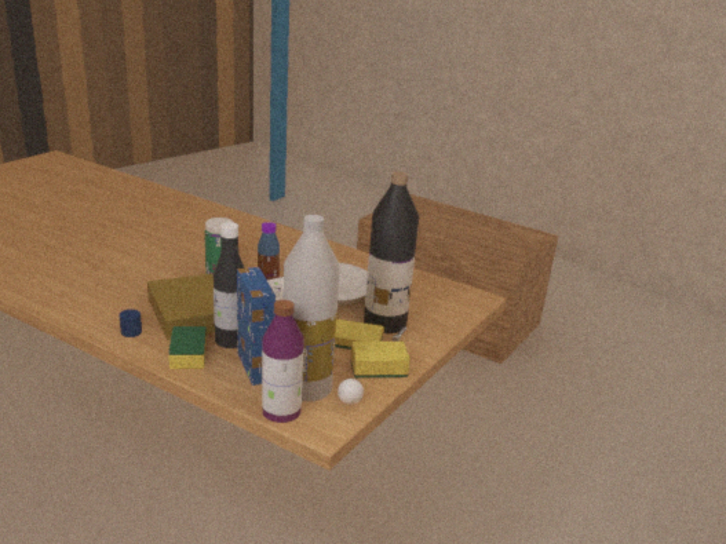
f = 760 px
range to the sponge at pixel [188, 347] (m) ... 1.3
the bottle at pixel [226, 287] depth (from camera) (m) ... 1.4
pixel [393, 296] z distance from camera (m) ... 1.5
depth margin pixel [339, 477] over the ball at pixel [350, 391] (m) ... 1.1
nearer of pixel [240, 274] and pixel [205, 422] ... pixel [240, 274]
